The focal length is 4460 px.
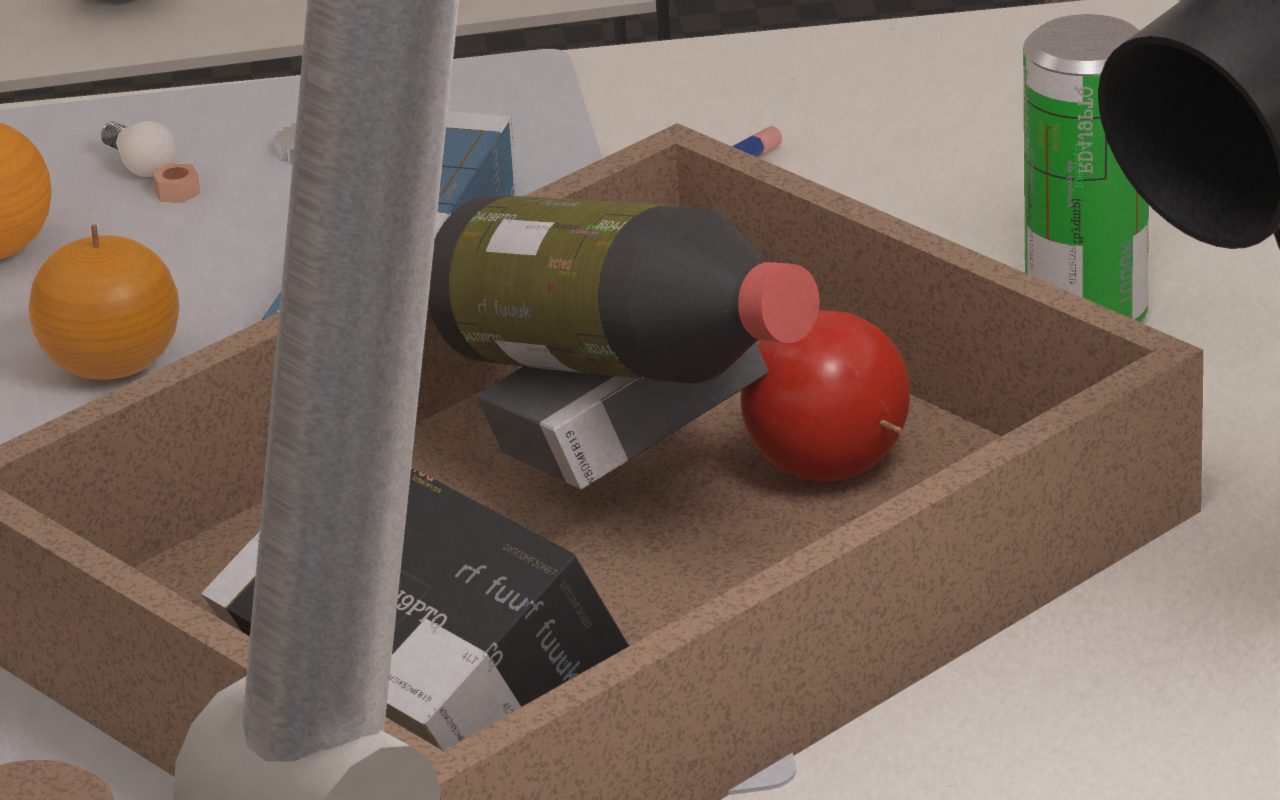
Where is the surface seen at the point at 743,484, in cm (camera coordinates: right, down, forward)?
(4.2, 3.5, 182.4)

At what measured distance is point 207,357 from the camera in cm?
179.1

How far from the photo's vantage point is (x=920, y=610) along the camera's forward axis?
1.685 m

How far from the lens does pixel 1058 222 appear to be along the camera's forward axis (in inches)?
74.30

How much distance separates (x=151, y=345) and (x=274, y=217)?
161 mm

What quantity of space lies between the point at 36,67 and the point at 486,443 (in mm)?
1294

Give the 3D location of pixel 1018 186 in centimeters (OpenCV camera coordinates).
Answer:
(17.3, -9.8, 204.3)

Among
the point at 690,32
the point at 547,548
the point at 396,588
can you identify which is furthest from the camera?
the point at 690,32

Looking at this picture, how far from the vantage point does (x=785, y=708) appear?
1.648 metres

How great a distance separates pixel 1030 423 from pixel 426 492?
0.781ft

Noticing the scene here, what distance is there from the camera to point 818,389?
5.839 ft

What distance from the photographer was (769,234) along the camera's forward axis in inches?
75.17

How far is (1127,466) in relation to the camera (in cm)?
174.8

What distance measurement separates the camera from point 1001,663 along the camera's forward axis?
1707 millimetres

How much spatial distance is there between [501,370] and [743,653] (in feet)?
1.048

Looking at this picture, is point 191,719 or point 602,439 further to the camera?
point 602,439

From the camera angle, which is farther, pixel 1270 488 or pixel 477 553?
pixel 1270 488
